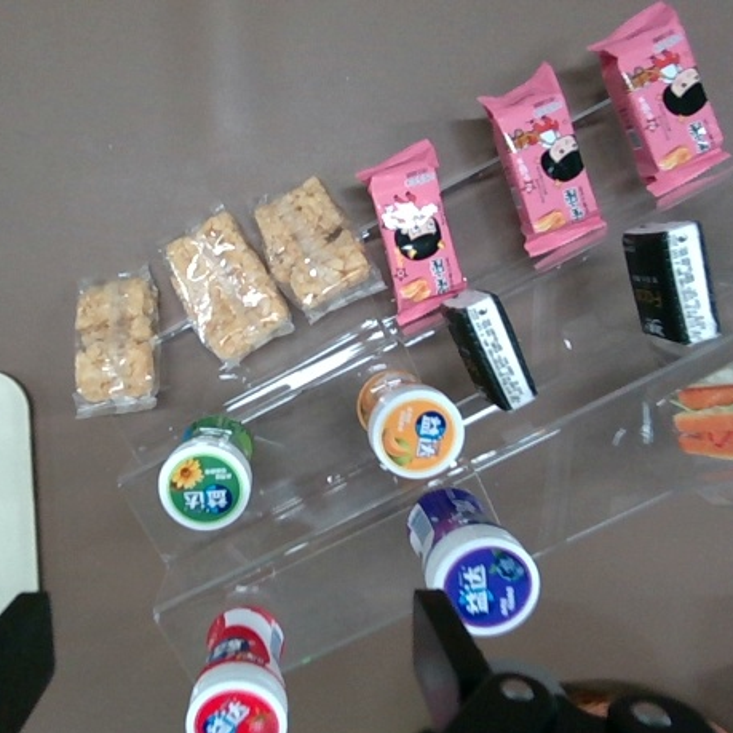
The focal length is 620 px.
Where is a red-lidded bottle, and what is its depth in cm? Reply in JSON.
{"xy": [237, 703], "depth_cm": 32.5}
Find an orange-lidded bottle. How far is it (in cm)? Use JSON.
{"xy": [414, 430], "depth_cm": 36.0}
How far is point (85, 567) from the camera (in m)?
0.56
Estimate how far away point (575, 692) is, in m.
0.57
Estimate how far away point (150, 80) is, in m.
0.49
